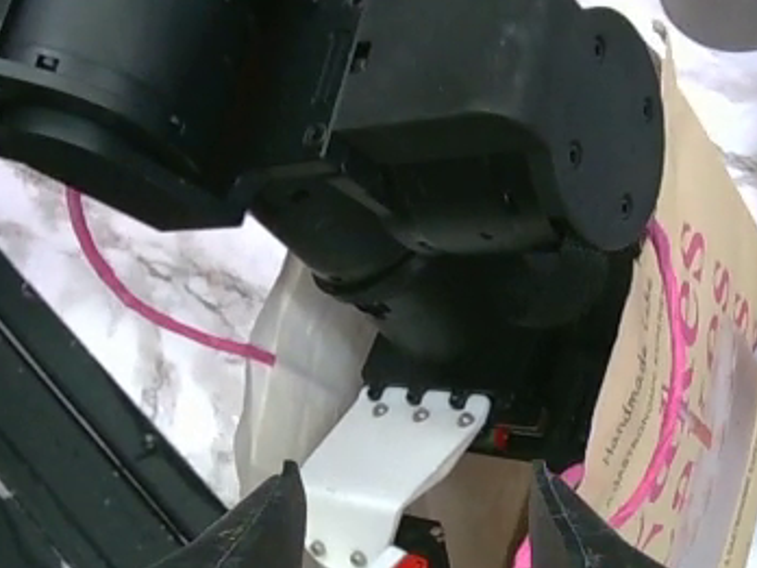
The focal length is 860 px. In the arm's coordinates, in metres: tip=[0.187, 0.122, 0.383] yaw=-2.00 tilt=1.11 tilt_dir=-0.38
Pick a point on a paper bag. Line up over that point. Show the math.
Paper bag: pixel (710, 375)
Where the gripper would land: (514, 553)
Offset right in the image ≈ 0.087 m
Offset up in the image ≈ 0.061 m
Image right, in the arm's axes = (cos(yaw), sin(yaw)) = (cos(-2.00), sin(-2.00)) = (-0.416, -0.909)
Image up, in the arm's axes = (-sin(yaw), cos(yaw)) = (0.909, -0.416)
Move = offset right × image right + offset up × image up = 0.087 × (-0.416, -0.909) + 0.061 × (0.909, -0.416) = (0.019, -0.104) m
Target = tip + move = (0.187, 0.122) + (0.019, -0.104) = (0.206, 0.018) m
Length of the move = √(0.019² + (-0.104)²) = 0.106 m
Lined up before moving (within 0.02 m)? 0.106 ≥ 0.02, so no
